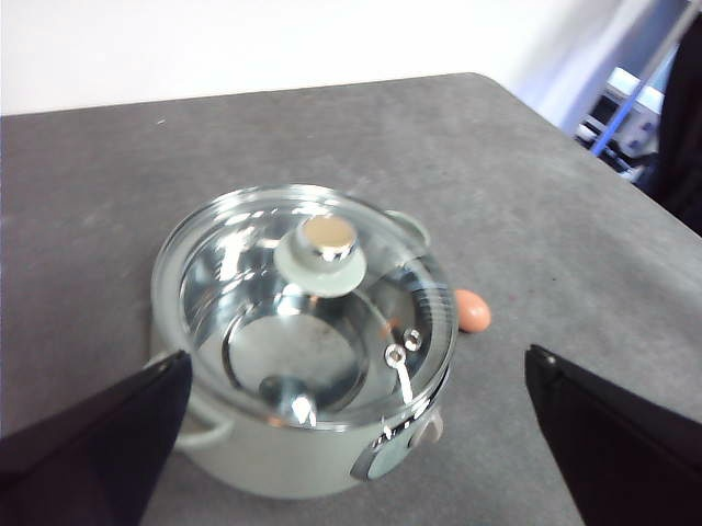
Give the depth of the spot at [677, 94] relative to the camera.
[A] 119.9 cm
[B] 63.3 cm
A
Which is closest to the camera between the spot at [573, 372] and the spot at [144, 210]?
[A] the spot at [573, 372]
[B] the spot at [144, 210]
A
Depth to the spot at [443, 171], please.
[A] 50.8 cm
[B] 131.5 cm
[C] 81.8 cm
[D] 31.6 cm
C
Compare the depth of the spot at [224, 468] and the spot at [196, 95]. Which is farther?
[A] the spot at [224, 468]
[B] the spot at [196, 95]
B
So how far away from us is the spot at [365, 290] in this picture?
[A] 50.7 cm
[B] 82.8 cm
A
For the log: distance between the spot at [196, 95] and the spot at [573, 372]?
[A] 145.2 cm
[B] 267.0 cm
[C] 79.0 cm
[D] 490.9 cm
C
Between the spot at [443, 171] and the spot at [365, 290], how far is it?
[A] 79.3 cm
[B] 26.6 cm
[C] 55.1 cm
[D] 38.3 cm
D
